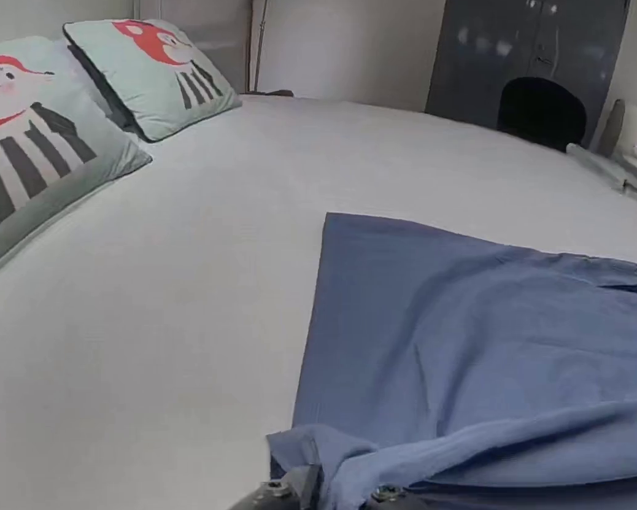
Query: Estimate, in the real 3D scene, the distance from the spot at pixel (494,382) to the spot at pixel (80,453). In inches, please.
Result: 11.4
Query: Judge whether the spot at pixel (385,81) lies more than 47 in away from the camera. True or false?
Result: true
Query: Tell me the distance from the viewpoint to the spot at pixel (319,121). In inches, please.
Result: 33.1
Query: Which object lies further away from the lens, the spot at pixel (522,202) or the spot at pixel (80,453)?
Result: spot at pixel (522,202)
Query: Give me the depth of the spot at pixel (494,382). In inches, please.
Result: 8.6
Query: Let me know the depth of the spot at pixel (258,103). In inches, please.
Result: 40.8
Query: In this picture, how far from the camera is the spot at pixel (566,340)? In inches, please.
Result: 10.1
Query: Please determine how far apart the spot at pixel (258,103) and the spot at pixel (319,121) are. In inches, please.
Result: 12.2
